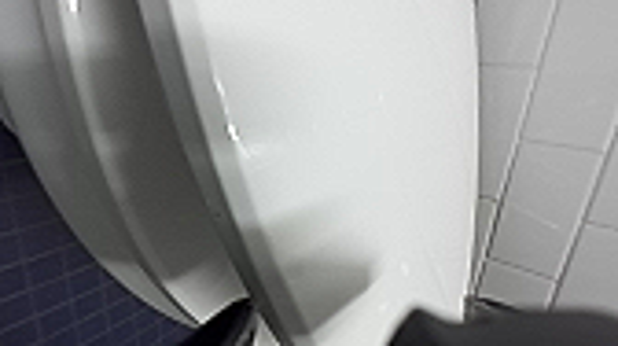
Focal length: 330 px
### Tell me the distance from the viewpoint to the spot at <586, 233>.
Around 0.377 m.

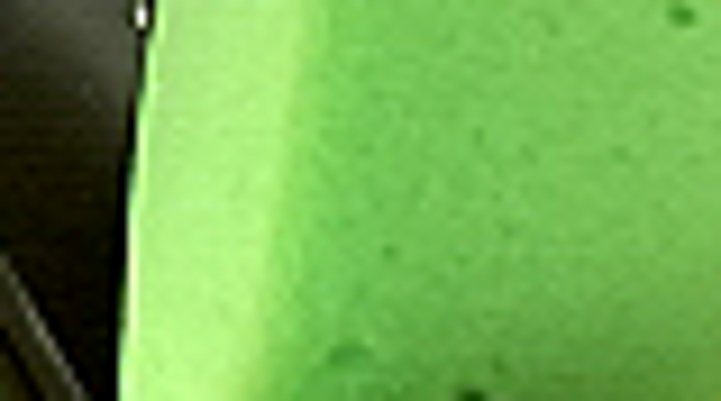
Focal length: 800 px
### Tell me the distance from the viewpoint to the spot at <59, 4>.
Around 0.204 m.

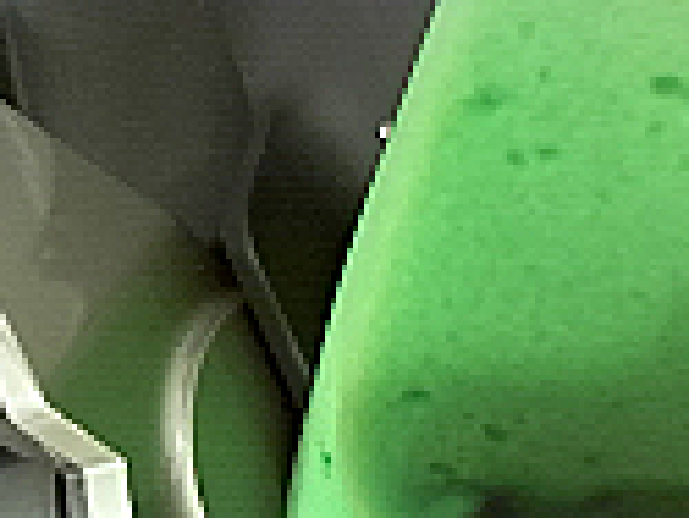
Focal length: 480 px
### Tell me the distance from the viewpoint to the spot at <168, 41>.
Around 0.250 m.

